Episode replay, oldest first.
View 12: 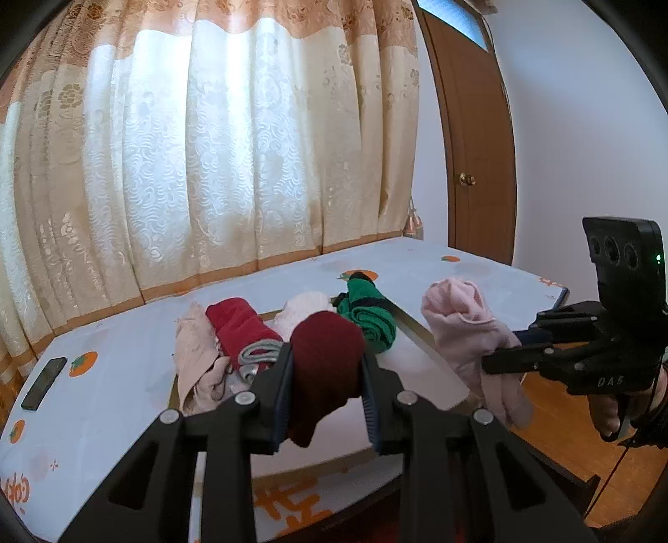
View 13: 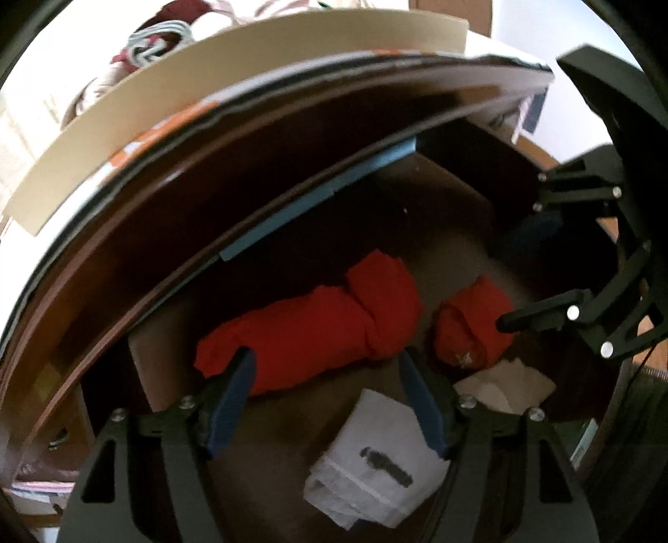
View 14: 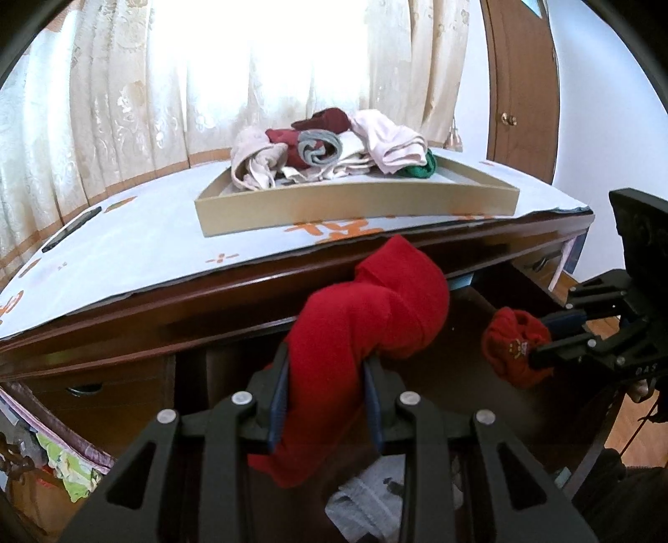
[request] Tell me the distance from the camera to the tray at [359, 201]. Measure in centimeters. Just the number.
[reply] 18.4
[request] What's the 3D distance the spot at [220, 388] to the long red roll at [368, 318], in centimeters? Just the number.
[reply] 20.6
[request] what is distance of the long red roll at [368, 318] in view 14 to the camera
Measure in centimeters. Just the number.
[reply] 11.2
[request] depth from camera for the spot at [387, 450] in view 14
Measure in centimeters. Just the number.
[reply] 6.8
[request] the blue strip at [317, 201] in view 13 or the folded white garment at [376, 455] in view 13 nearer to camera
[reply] folded white garment
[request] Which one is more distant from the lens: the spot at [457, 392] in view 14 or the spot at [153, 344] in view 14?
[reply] spot at [457, 392] in view 14
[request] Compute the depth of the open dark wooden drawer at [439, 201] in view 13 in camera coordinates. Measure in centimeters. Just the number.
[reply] 23.9
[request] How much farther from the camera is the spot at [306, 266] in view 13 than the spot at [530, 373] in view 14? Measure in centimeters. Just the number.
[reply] 9.4
